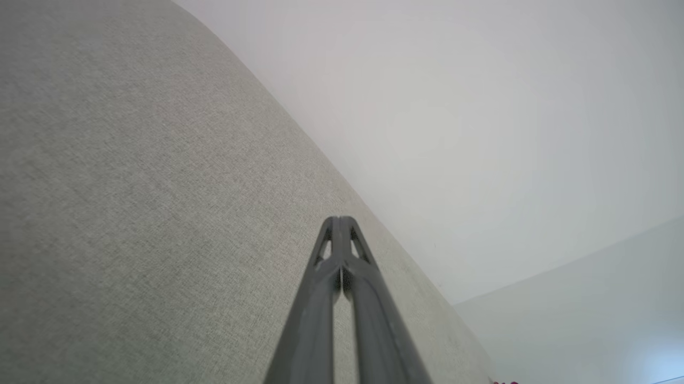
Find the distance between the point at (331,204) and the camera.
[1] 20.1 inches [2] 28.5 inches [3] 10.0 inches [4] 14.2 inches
[4]
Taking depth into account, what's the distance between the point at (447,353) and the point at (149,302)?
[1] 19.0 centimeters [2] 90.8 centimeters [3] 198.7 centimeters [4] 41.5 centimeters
[4]
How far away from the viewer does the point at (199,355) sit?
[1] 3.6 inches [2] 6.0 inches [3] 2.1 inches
[2]
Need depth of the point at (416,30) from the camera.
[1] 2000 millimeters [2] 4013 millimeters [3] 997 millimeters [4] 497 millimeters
[4]
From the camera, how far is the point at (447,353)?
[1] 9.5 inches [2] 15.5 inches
[2]
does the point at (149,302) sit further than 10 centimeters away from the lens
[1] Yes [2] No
[1]
